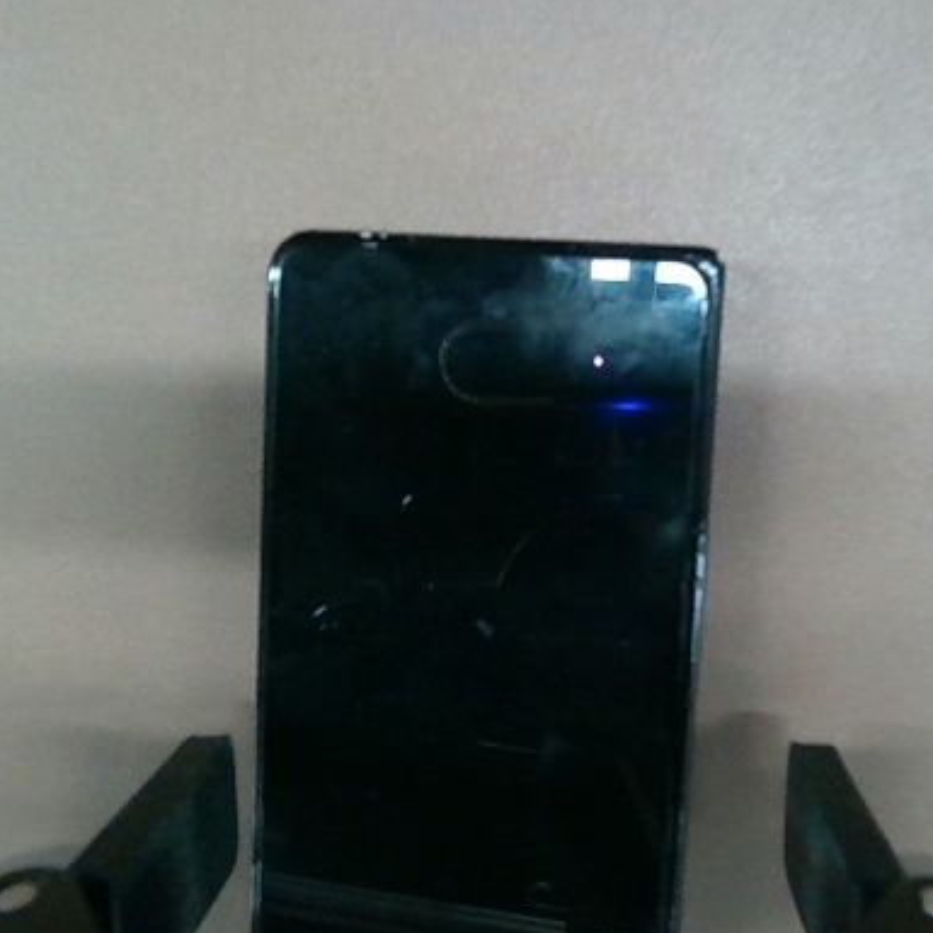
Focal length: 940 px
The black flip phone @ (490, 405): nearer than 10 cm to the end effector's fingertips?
Yep.
